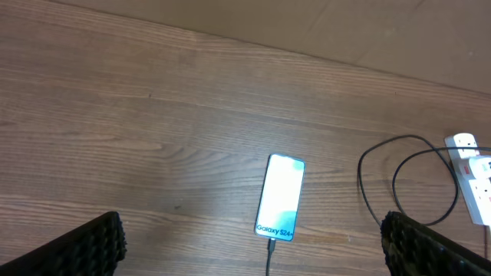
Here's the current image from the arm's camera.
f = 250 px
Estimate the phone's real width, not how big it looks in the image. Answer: 0.074 m
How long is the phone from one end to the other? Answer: 0.158 m
